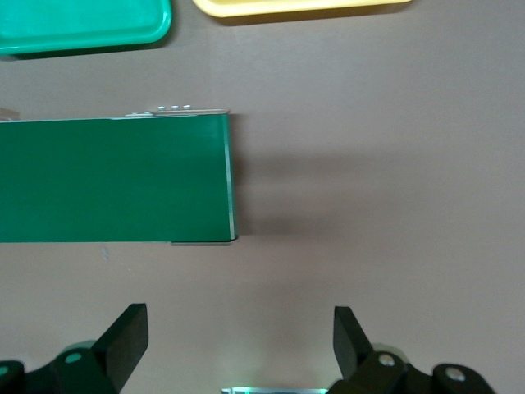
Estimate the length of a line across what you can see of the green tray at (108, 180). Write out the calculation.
Actual size ≈ 14.7 cm
Edge pixels: (113, 118), (118, 240)
Size in pixels = √((118 - 113)² + (240 - 118)²) = 122 px
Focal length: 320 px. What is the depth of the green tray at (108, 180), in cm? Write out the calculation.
Depth = focal length · actual size / size in pixels = 320 · 14.7 / 122 = 38.6 cm
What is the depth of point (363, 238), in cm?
44.8
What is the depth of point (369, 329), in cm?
49.6
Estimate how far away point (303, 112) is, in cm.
39.9
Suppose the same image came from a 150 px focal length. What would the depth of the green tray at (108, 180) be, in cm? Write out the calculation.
Depth = focal length · actual size / size in pixels = 150 · 14.7 / 122 = 18.1 cm
